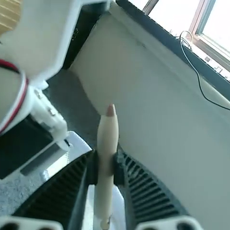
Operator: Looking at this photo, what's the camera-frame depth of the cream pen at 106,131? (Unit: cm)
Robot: approx. 12 cm
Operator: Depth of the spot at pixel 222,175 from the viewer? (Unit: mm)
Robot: approx. 405 mm
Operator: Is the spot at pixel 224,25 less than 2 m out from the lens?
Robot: yes
